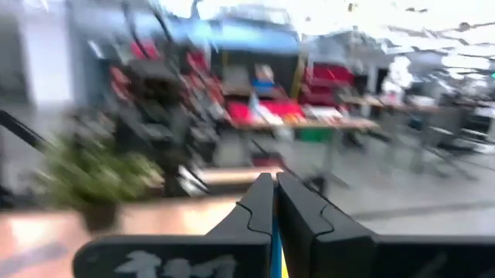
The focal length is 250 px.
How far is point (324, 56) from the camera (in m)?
4.392
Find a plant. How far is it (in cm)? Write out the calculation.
Pixel: (88, 177)
Edges: (97, 205), (99, 137)
Size in pixels = √((99 − 97)² + (205 − 137)²) = 68 px
Actual size ≈ 12.2 cm
Distance = focal length × actual size ÷ size in pixels = 250 × 12.2 ÷ 68 = 44.9 cm
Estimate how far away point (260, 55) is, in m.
4.225
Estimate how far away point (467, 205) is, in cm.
267.9
